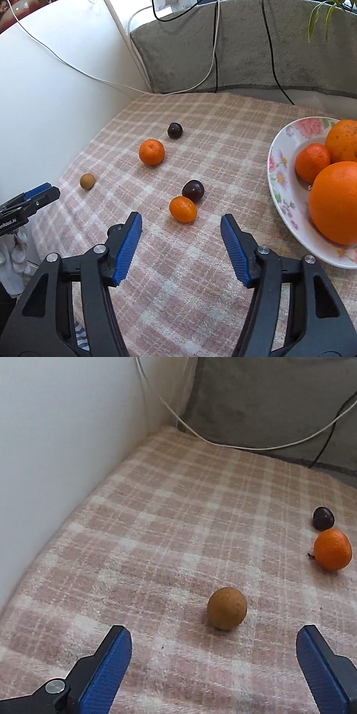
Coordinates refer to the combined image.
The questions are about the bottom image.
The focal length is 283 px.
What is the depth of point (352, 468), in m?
0.40
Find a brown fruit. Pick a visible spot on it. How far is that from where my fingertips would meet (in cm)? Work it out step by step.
Where the fingertips would meet: at (213, 628), depth ~ 13.1 cm
Brown fruit: at (227, 608), depth ~ 16.9 cm
Ahead = object depth - fingertip depth = 16.9 - 13.1 = 3.8 cm
Right of the fingertips ~ 0.8 cm
Down from the fingertips ~ -0.3 cm
Distance = sqrt(ahead**2 + right**2 + down**2) = sqrt(3.8**2 + 0.8**2 + (-0.3)**2) = 3.9 cm
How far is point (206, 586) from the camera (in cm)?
19.9
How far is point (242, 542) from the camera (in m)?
0.24
